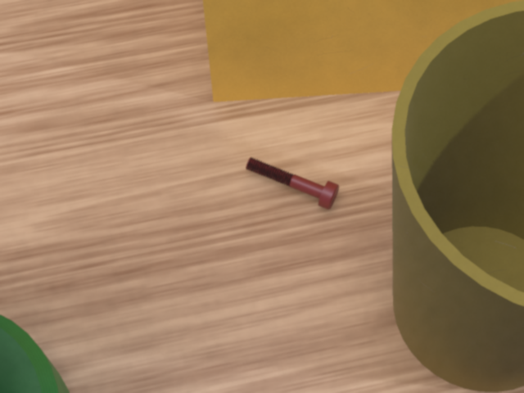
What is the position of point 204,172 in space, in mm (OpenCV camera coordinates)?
(-20, -9, 335)

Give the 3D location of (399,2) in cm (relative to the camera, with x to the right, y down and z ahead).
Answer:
(4.4, -6.2, 30.1)

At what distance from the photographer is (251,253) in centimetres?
32.1

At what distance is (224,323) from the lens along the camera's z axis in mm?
310

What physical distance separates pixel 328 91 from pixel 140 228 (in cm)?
8.5

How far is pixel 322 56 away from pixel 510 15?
0.10 m

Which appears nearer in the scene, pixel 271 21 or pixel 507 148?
pixel 507 148

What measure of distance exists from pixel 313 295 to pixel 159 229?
58 millimetres

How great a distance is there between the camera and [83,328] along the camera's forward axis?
31.0 centimetres

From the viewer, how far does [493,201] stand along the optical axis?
12.07 inches

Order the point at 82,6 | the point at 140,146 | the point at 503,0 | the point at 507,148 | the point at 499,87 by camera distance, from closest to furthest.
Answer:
the point at 499,87 → the point at 507,148 → the point at 503,0 → the point at 140,146 → the point at 82,6

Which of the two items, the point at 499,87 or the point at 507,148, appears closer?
the point at 499,87

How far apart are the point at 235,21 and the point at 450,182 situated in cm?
8.6

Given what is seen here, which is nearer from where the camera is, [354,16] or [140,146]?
[354,16]

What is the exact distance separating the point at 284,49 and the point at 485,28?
0.10 m

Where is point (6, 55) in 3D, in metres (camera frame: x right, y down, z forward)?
(-0.097, -0.053, 0.357)

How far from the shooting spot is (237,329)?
1.014 feet

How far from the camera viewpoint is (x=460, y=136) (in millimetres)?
271

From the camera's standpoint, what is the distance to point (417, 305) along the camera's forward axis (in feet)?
0.84

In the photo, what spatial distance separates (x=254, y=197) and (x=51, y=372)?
0.316 ft

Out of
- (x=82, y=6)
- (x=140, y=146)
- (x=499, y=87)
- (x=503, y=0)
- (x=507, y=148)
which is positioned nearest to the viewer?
(x=499, y=87)

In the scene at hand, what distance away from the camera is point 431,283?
0.23m

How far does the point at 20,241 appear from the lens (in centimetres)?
32.4
